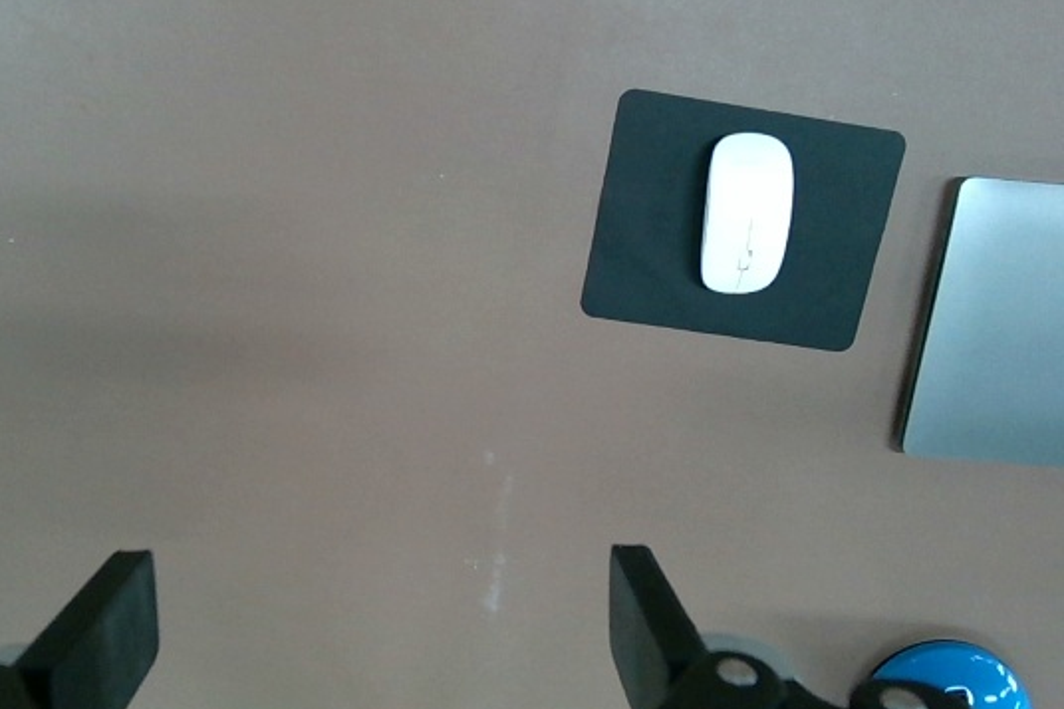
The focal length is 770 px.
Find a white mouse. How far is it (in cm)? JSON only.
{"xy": [753, 171], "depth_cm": 52.1}
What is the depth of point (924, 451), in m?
0.584
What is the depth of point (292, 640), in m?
0.611
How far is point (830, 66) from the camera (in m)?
0.528
